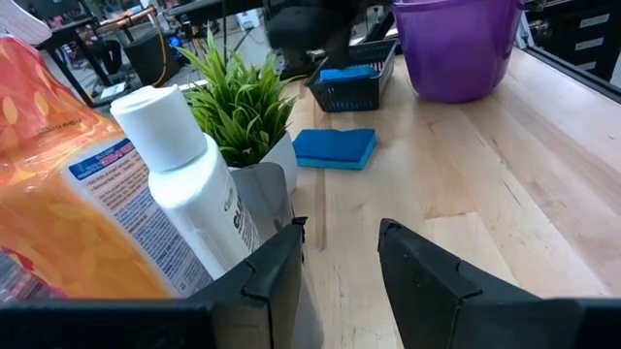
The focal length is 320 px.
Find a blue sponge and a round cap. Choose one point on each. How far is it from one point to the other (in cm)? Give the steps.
Blue sponge: at (337, 149), depth ≈ 36.8 cm
Round cap: at (151, 112), depth ≈ 11.5 cm
Offset across the image ≈ 8.8 cm
Depth offset = 36.8 − 11.5 = 25.3 cm
Straight-line distance = √(offset across the image² + depth offset²) = √(8.8² + 25.3²) = 26.8 cm
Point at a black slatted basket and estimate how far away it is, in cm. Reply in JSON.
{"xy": [342, 96], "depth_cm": 44.9}
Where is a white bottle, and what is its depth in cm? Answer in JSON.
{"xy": [190, 179], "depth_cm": 12.2}
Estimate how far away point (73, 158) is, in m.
0.147
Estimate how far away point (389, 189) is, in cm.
31.3
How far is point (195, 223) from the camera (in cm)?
12.1
